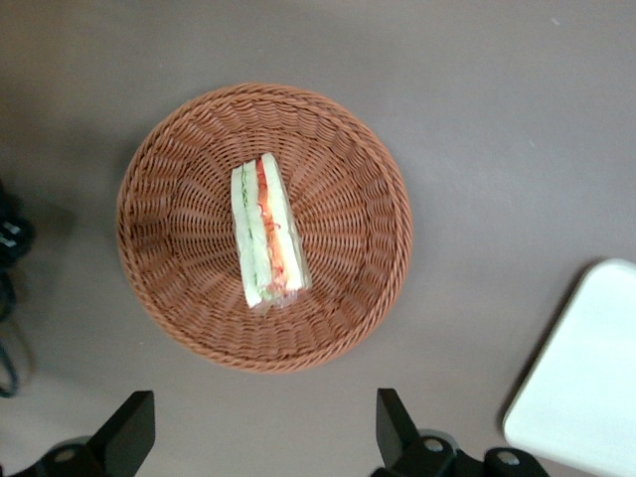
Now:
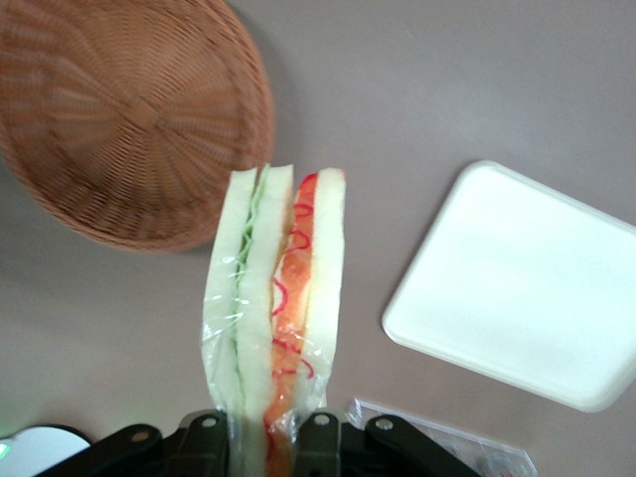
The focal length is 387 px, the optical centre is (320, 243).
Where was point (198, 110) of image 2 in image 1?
[323, 224]
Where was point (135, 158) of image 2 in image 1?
hidden
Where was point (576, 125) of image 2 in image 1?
out of view
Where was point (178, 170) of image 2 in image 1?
hidden
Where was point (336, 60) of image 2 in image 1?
[460, 169]
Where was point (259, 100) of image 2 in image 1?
[402, 219]
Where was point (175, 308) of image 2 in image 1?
[281, 421]
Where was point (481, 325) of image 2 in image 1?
[608, 426]
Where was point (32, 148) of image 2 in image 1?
[156, 270]
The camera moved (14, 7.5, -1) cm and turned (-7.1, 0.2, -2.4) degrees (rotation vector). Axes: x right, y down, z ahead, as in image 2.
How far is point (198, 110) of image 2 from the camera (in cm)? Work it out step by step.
Match in image 1: (323, 224)
Lens distortion: small
Without the rotation = (323, 224) rotated by (7.1, -0.2, 2.4) degrees = (323, 176)
Parallax in x = 323 - 198 = 125 px
Pixels from centre = 323 - 320 = 3 px
Depth = (focal length * move right - pixels from centre * move ahead) / parallax = (387 * 14 - 3 * (-1)) / 125 = (5418 - (-3)) / 125 = 5421 / 125 = 43.4 cm
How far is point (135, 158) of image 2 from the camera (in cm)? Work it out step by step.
Match in image 1: hidden, so can't triangulate
Depth ~ 44.5 cm
